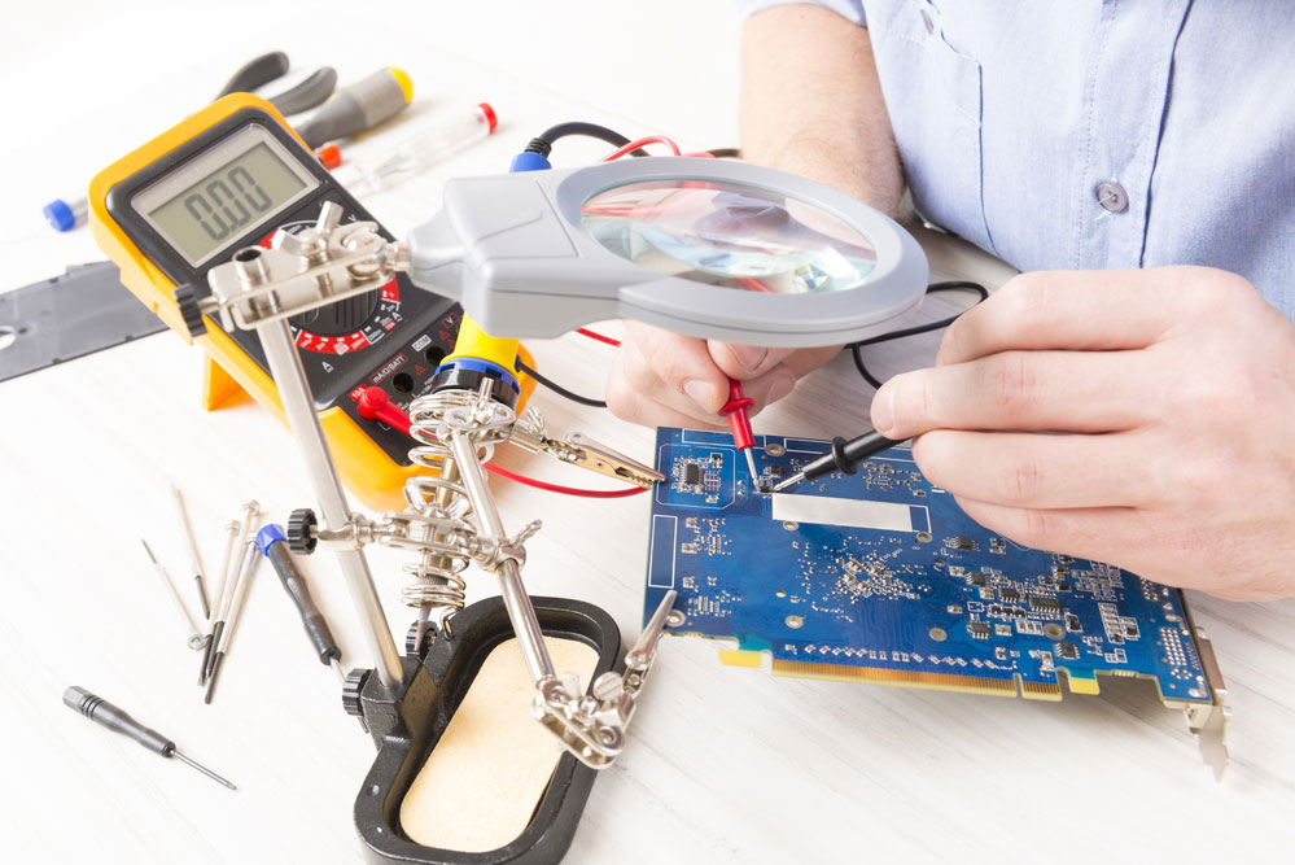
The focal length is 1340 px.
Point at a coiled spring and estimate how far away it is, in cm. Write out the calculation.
Position in the image: (443, 492)
Edge pixels: (425, 606), (459, 391)
Span in the image = √((459 − 425)² + (606 − 391)²) = 218 px
Real span ≈ 7.1 cm
Distance = focal length × real span / span in the image = 1340 × 7.1 / 218 = 43.6 cm
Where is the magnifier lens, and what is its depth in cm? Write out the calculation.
Position in the image: (729, 236)
Edge pixels: (581, 210), (874, 262)
Span in the image = √((874 − 581)² + (262 − 210)²) = 298 px
Real span ≈ 8.7 cm
Distance = focal length × real span / span in the image = 1340 × 8.7 / 298 = 39.1 cm
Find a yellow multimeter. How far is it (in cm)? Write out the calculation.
Position in the image: (241, 210)
Edge pixels: (152, 140), (424, 471)
Span in the image = √((424 − 152)² + (471 − 140)²) = 428 px
Real span ≈ 17.6 cm
Distance = focal length × real span / span in the image = 1340 × 17.6 / 428 = 55.1 cm
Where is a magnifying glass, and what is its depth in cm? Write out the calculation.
Position in the image: (669, 254)
Edge pixels: (408, 239), (926, 266)
Span in the image = √((926 − 408)² + (266 − 239)²) = 519 px
Real span ≈ 14.1 cm
Distance = focal length × real span / span in the image = 1340 × 14.1 / 519 = 36.4 cm
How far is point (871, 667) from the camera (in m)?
0.454
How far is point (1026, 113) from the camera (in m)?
0.584
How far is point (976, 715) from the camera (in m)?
0.464
